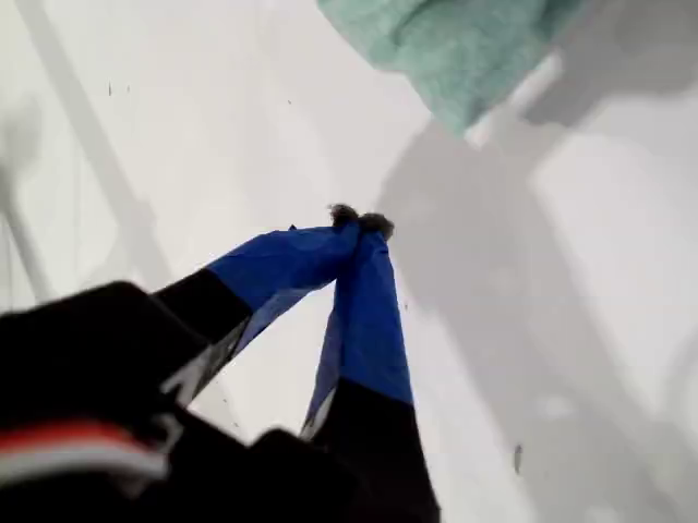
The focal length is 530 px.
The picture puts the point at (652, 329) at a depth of 162 millimeters.
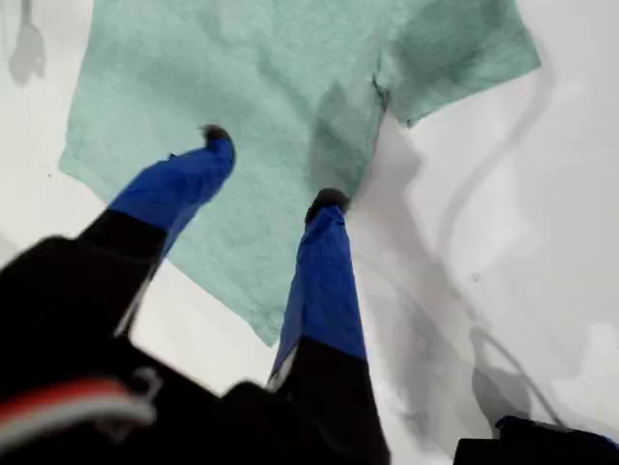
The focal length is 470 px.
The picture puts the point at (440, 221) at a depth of 295 millimeters.
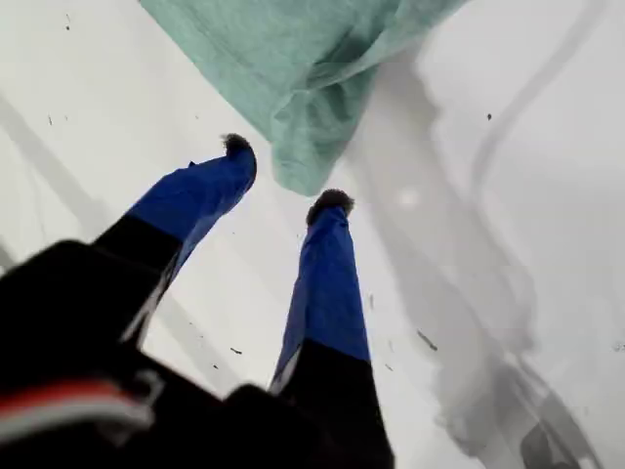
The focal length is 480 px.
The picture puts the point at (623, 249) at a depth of 224 millimeters.
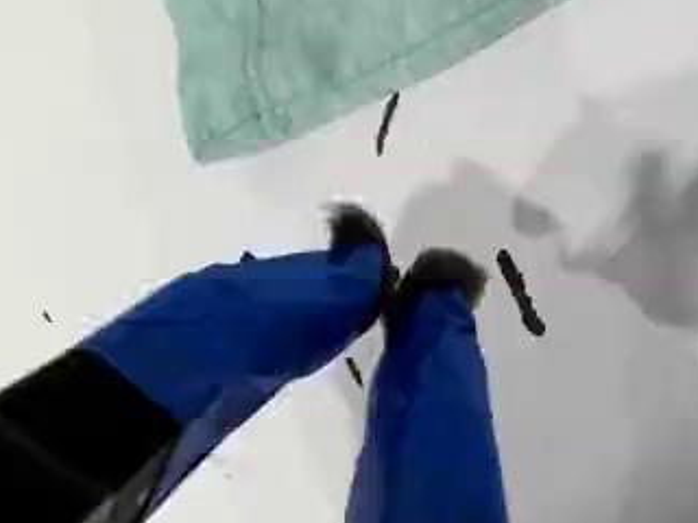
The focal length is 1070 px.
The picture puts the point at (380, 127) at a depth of 175 millimeters.
